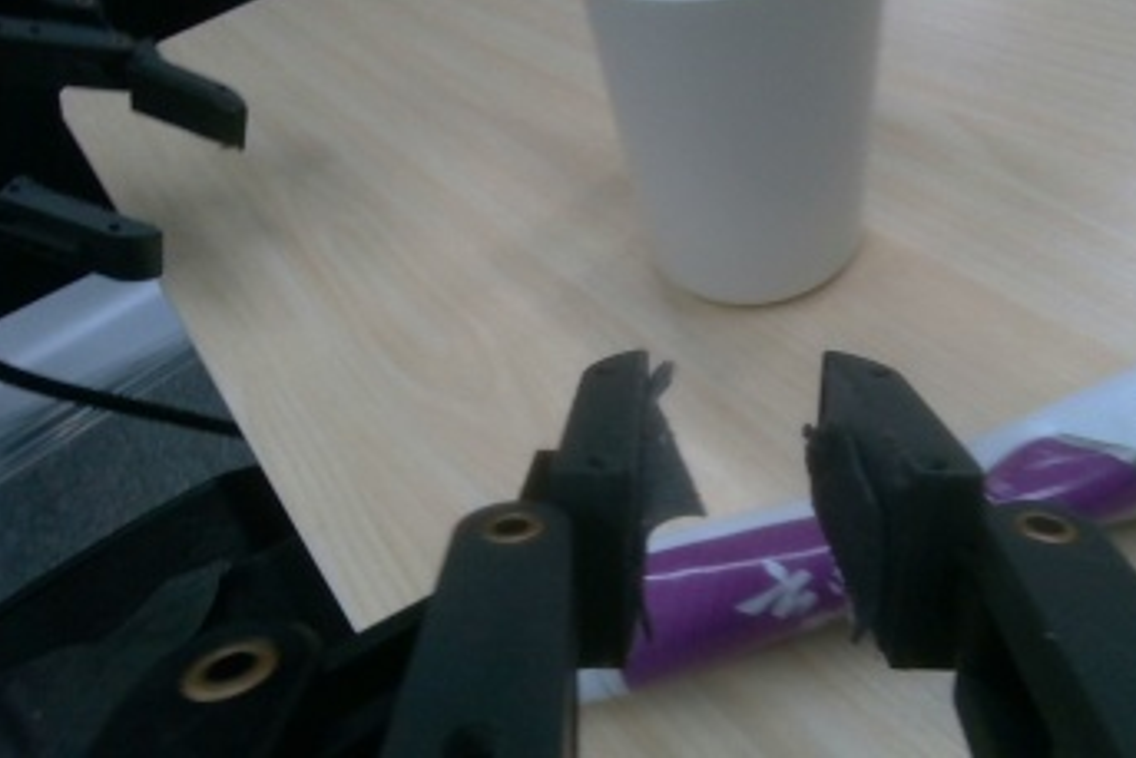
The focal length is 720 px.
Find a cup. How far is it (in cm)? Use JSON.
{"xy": [733, 41], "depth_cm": 15.0}
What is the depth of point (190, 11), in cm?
50.8
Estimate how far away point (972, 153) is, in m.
0.252
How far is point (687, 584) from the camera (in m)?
0.140
